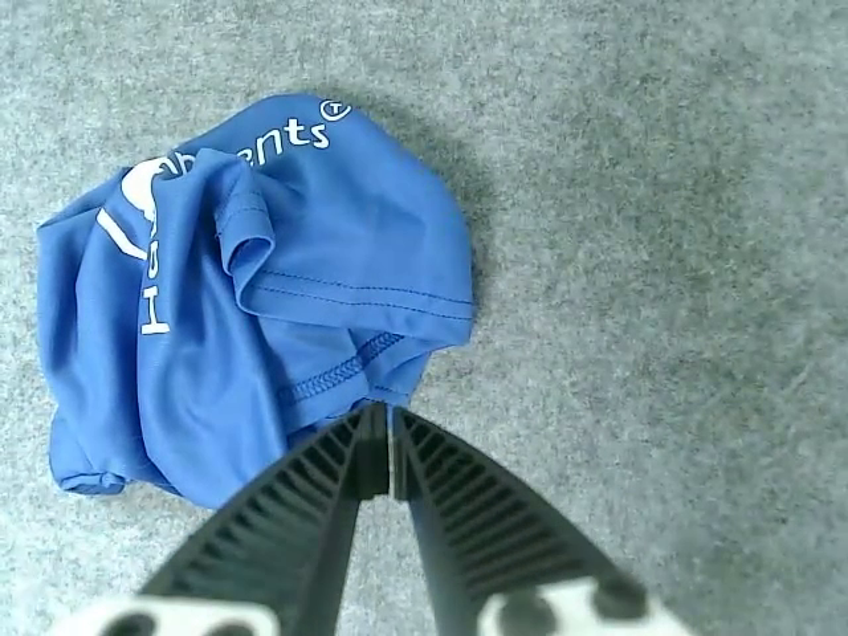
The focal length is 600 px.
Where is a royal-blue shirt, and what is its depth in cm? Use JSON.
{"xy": [251, 278], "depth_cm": 22.2}
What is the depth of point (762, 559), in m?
0.261
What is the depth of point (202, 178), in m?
0.199
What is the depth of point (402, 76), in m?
0.265
